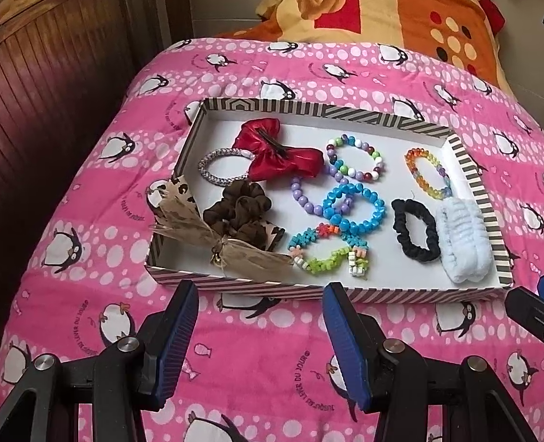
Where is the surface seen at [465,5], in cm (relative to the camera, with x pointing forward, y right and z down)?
(42.8, 44.8, -48.6)

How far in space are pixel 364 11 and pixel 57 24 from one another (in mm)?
540

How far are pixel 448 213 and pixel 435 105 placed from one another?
236 millimetres

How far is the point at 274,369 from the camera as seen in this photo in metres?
0.205

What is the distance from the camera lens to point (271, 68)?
421 mm

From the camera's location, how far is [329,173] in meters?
0.313

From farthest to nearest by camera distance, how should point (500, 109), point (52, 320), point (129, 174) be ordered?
point (500, 109) > point (129, 174) > point (52, 320)

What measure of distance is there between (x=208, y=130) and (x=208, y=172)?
0.067 meters

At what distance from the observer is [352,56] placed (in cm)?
42.9

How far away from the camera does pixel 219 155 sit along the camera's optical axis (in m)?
0.320

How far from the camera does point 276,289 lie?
21.4 centimetres

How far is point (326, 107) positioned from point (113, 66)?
0.463m

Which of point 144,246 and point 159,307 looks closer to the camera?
point 159,307

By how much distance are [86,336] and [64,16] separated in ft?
1.554

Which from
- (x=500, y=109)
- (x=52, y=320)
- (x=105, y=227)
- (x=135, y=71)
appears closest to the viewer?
(x=52, y=320)

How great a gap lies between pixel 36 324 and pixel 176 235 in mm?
172

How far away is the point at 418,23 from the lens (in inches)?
17.35

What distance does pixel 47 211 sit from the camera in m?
0.394

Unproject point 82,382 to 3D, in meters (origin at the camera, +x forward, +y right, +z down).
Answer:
(0.061, -0.052, 0.045)

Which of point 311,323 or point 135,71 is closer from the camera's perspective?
point 311,323

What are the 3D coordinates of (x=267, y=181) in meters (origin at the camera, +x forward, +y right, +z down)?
(0.305, -0.005, -0.041)

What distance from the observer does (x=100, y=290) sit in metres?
0.228

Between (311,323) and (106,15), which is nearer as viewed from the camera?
(311,323)
